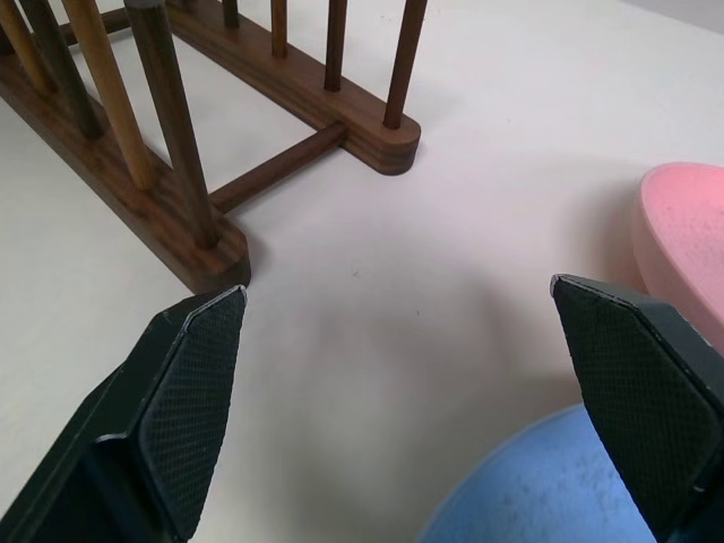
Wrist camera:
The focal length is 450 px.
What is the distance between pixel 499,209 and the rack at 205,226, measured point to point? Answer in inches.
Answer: Around 5.2 inches
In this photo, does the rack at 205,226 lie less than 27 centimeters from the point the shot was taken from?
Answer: Yes
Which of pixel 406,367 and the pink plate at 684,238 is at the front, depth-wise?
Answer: Pixel 406,367
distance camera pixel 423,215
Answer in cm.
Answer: Around 20.2 centimeters
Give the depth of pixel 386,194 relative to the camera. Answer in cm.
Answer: Around 20.8 centimeters
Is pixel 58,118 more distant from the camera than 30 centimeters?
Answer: No
